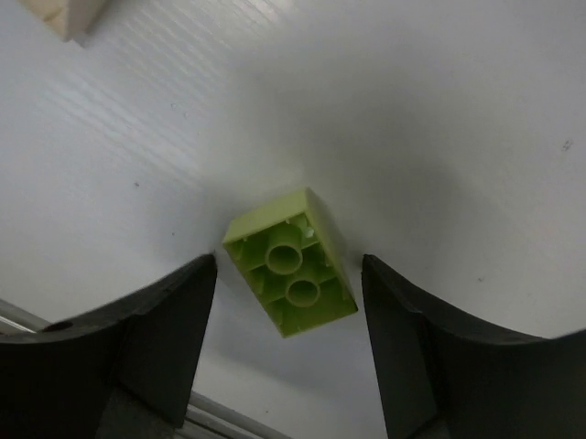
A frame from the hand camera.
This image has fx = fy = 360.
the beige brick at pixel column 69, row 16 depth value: 4.2 inches
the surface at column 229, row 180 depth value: 5.4 inches
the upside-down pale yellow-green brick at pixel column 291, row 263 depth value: 5.0 inches
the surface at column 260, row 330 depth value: 6.6 inches
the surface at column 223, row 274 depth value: 6.1 inches
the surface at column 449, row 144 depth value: 5.2 inches
